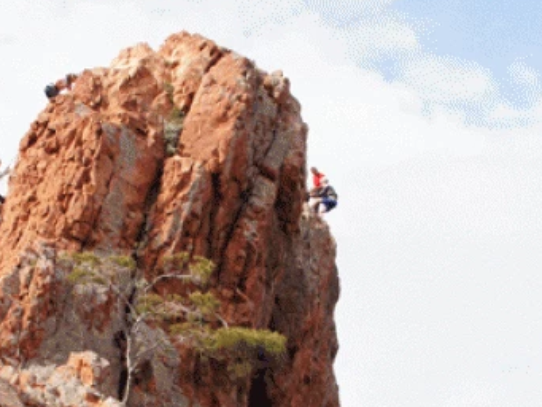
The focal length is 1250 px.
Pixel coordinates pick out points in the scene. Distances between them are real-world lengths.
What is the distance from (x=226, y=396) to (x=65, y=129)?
10055 mm

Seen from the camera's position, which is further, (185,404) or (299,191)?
(299,191)

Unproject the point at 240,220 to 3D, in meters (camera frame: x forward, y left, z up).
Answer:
(41.90, 1.02, -0.56)

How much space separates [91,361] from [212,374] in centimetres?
731

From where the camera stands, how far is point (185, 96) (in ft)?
143

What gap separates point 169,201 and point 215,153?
251 cm

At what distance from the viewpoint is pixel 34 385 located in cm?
3262

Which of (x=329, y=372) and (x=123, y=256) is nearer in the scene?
(x=123, y=256)

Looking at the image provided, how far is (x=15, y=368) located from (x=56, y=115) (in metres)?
10.5

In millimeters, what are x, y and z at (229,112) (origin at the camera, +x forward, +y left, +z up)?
(42244, 1401, 3094)

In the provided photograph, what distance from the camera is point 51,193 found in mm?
38435

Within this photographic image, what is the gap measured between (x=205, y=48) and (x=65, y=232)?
11.0 meters

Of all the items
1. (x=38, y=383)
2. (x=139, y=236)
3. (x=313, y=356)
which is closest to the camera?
(x=38, y=383)

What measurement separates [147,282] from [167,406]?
3917mm

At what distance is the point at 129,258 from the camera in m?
37.3

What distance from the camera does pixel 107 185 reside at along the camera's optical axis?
38.7 m

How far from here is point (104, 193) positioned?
38.5 meters

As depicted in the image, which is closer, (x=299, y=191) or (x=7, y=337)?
(x=7, y=337)

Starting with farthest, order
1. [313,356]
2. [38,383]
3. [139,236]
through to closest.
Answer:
[313,356], [139,236], [38,383]

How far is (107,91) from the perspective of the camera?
42539mm

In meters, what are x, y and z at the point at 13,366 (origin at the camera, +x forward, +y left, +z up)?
(33.44, 6.98, -4.42)

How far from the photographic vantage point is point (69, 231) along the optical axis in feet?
123

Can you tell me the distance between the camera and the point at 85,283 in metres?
35.8
